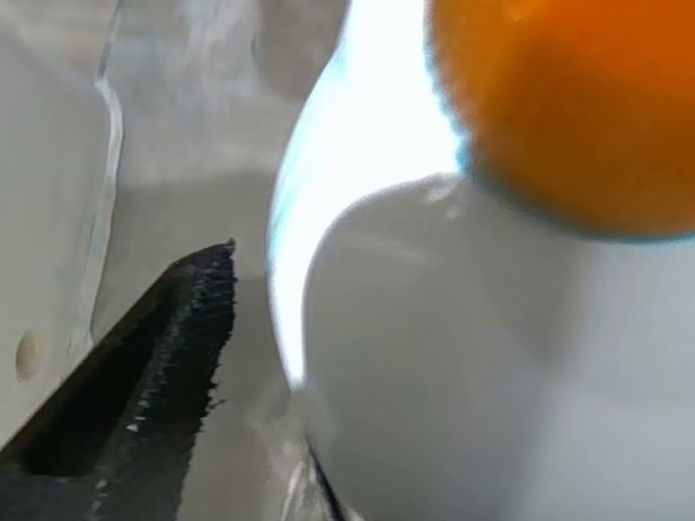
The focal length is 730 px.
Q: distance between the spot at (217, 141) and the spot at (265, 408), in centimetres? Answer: 11.7 centimetres.
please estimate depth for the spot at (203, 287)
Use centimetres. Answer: 10.8 centimetres.
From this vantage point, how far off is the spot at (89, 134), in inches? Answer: 11.1 inches.
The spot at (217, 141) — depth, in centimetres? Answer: 32.2 centimetres.
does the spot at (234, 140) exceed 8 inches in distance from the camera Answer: Yes.
